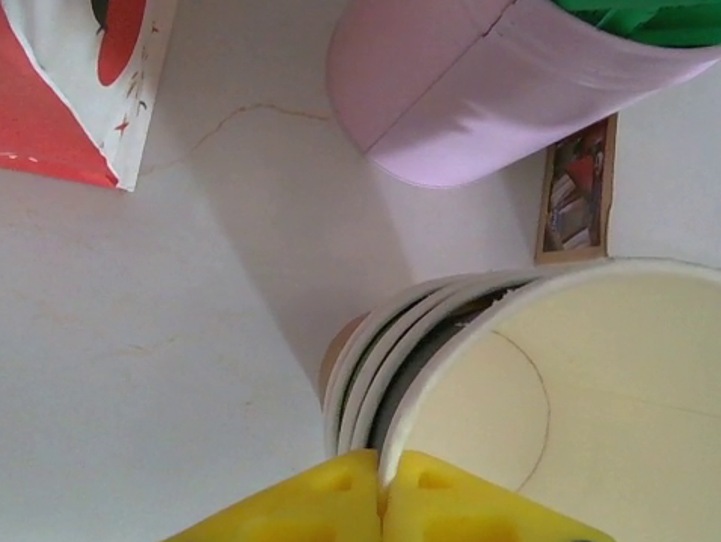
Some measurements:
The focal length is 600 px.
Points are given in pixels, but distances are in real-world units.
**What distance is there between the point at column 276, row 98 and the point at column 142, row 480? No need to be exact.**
0.17 m

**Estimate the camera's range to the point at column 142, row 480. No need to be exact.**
0.25 m

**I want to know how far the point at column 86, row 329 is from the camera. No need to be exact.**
0.24 m

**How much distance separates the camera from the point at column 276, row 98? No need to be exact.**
0.27 m

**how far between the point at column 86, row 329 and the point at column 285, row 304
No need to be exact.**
0.08 m

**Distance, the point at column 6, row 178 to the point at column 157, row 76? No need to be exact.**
0.07 m

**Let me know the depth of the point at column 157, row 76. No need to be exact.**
0.25 m

